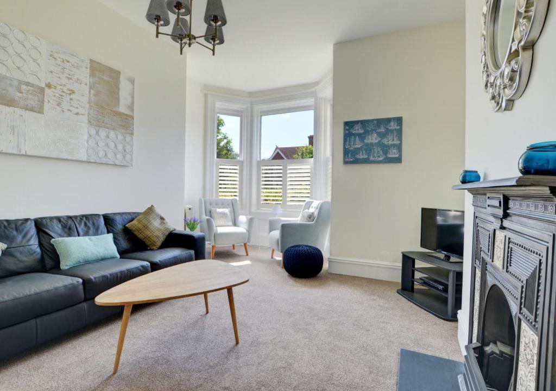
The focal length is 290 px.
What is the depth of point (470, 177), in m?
1.688
